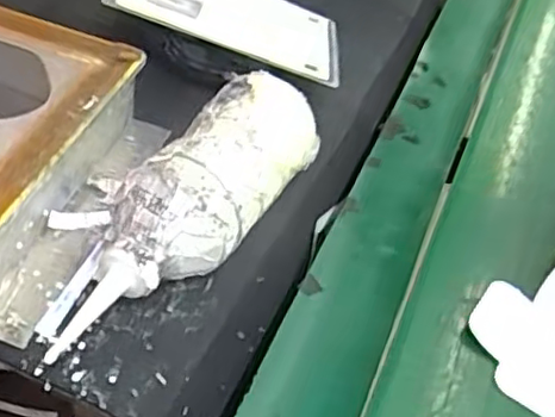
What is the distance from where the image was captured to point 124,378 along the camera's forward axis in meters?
0.366

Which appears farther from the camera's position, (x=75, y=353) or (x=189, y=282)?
(x=189, y=282)

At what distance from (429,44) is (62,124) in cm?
33.2

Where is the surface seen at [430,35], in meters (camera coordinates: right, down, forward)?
(0.124, -0.143, 0.629)

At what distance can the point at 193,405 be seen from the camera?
0.375m

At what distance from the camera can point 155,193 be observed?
379mm

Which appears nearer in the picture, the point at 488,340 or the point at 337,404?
the point at 337,404

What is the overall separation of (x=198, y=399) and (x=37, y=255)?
0.125 meters

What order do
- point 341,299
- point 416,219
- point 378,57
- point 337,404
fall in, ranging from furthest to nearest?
point 378,57 → point 416,219 → point 341,299 → point 337,404

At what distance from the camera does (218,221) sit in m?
0.382

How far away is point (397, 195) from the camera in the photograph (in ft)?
1.552

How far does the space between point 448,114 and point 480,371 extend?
0.687 feet

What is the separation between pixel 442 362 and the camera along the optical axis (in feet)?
1.287

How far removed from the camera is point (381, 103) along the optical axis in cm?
54.9

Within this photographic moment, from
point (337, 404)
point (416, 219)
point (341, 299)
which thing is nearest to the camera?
point (337, 404)

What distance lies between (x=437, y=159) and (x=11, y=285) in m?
0.287

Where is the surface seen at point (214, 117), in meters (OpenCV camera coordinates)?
(-0.036, -0.052, 0.418)

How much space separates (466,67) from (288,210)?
8.45 inches

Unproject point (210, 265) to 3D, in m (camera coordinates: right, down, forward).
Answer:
(-0.037, 0.031, 0.397)

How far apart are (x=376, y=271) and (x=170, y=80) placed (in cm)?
23.4

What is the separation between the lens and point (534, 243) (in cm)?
45.1

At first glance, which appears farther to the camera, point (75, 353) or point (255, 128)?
point (255, 128)

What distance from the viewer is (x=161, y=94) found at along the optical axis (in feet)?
1.838
